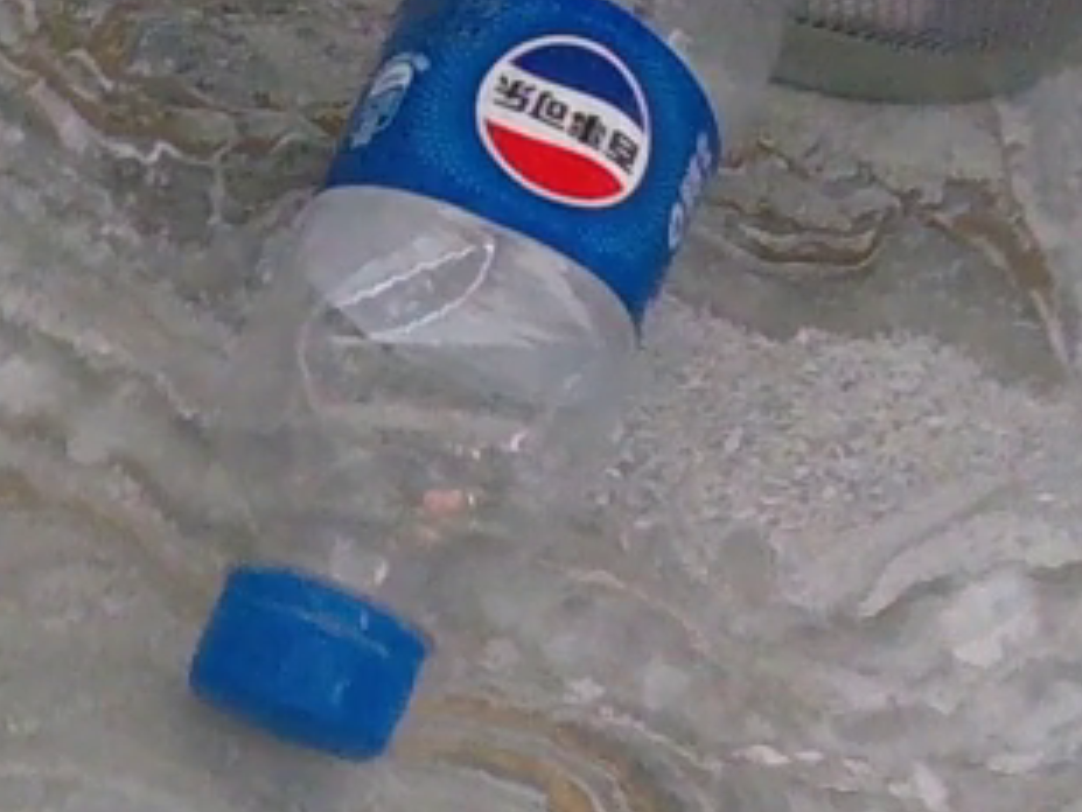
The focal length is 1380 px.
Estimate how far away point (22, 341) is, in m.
0.22
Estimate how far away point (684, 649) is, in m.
0.24
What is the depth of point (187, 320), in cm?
23.2
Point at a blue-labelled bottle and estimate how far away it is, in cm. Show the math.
Position in the image: (432, 362)
Opposite edges: (316, 194), (639, 338)
Apparent span = √((639 − 316)² + (338 − 194)²) = 354 px
Physical span ≈ 5.0 cm
Distance = focal length × physical span / apparent span = 1380 × 5.0 / 354 = 19.5 cm
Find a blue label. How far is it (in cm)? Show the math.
Position in the image: (526, 106)
Opposite edges: (381, 55), (702, 195)
Apparent span = √((702 − 381)² + (195 − 55)²) = 350 px
Physical span ≈ 5.3 cm
Distance = focal length × physical span / apparent span = 1380 × 5.3 / 350 = 20.9 cm
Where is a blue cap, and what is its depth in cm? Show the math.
Position in the image: (306, 659)
Opposite edges: (212, 617), (406, 706)
Apparent span = √((406 − 212)² + (706 − 617)²) = 213 px
Physical span ≈ 3.0 cm
Distance = focal length × physical span / apparent span = 1380 × 3.0 / 213 = 19.4 cm
